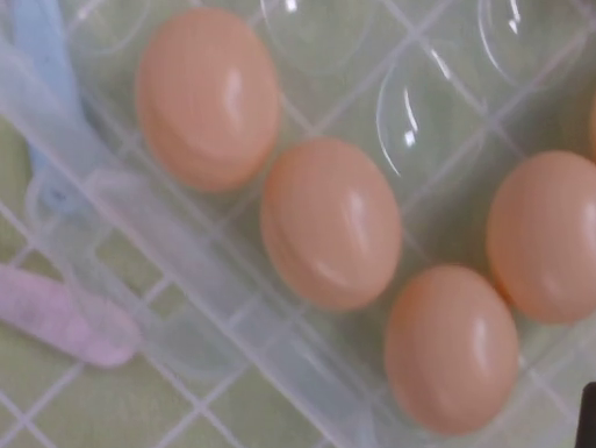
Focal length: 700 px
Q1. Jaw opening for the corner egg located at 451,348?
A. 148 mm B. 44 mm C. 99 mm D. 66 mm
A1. B.

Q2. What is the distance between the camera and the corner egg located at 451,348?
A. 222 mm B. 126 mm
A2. A.

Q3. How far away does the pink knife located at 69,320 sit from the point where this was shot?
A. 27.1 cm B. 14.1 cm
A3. A.

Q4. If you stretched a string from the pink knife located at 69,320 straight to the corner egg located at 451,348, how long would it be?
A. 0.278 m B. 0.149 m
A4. B.

